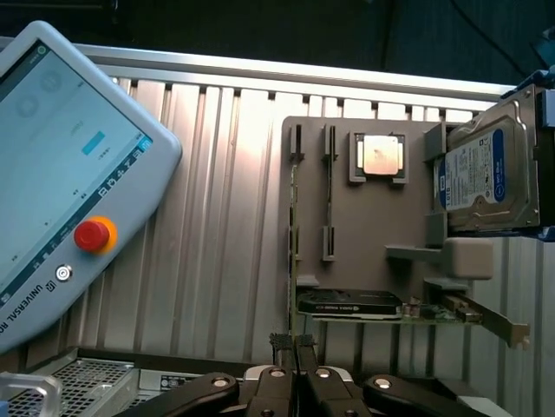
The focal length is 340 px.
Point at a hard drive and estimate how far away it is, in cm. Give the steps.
Position in the image: (492, 175)
Edges: (488, 109), (498, 231)
Apparent span = sqrt((498 - 488)^2 + (231 - 109)^2) = 122 px
Physical span ≈ 10.1 cm
Distance = focal length * physical span / apparent span = 340 * 10.1 / 122 = 28.1 cm
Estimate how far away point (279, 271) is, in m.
0.372
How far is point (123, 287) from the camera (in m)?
0.370
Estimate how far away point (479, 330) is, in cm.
37.6
